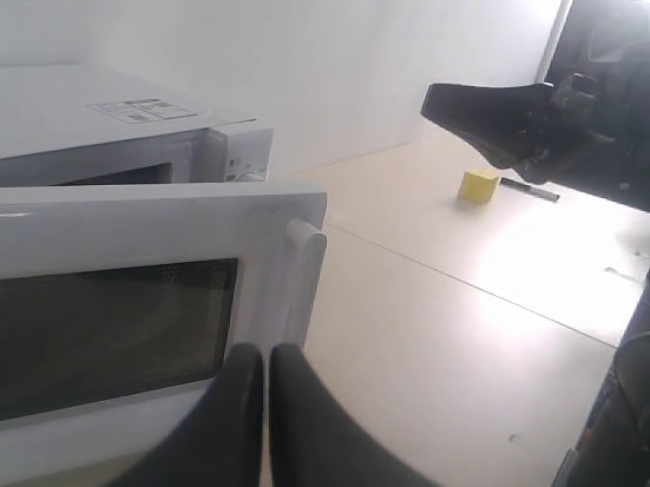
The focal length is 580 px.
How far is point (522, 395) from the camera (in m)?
0.699
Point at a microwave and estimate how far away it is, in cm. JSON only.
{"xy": [74, 311], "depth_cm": 41.5}
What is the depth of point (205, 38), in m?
0.919
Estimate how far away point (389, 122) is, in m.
1.546
